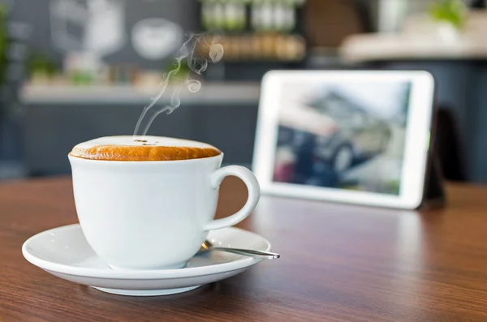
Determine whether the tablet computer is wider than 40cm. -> no
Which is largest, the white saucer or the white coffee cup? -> white saucer
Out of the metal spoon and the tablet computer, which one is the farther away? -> tablet computer
